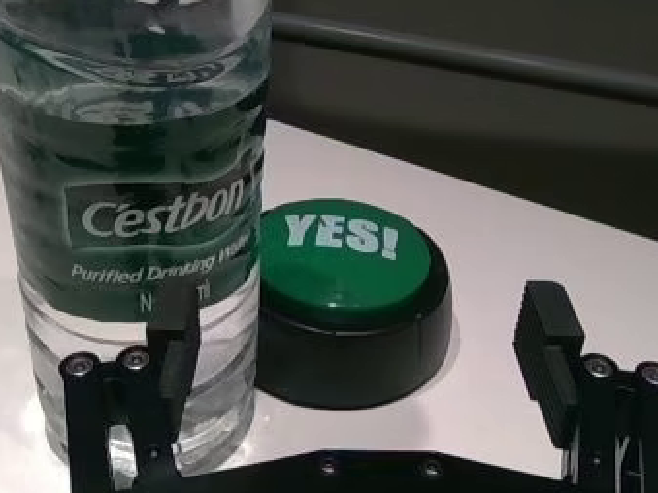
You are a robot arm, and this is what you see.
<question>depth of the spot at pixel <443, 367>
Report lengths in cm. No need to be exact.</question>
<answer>about 27 centimetres</answer>
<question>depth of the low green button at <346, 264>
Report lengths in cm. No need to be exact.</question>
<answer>about 26 centimetres</answer>
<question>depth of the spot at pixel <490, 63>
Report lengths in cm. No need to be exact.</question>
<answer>about 67 centimetres</answer>
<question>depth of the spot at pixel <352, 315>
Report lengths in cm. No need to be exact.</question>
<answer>about 24 centimetres</answer>
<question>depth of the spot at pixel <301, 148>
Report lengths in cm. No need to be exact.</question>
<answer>about 39 centimetres</answer>
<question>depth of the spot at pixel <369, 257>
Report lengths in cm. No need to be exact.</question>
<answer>about 26 centimetres</answer>
